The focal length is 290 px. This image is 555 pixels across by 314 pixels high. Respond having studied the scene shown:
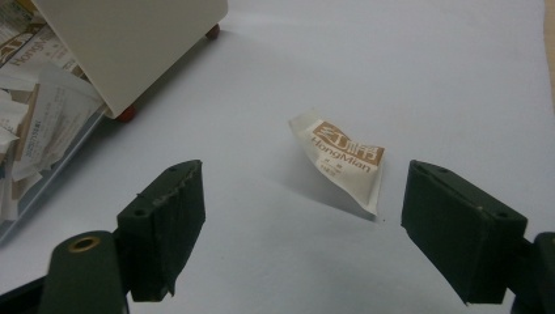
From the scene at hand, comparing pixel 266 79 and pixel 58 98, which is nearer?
pixel 58 98

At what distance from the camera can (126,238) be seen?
0.066 m

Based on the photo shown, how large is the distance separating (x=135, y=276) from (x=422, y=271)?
0.127 metres

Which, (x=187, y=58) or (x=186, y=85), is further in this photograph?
(x=187, y=58)

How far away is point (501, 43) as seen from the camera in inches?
9.55

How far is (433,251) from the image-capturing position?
0.272ft

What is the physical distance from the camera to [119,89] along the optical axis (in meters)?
0.190

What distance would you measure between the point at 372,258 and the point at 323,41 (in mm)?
200

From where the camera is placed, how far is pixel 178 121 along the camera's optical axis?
21.2cm

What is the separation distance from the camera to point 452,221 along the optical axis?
0.247 ft

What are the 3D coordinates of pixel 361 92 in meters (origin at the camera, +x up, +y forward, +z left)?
(0.049, 0.217, -0.065)

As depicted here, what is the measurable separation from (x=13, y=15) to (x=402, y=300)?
0.293 m

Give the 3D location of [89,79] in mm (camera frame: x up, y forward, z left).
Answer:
(47, 169, 112)

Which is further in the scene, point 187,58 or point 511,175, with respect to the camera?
point 187,58

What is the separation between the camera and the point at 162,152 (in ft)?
0.638

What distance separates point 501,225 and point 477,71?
209mm

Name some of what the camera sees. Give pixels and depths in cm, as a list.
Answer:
- box [123,39]: 18.1 cm

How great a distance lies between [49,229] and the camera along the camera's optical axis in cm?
16.5
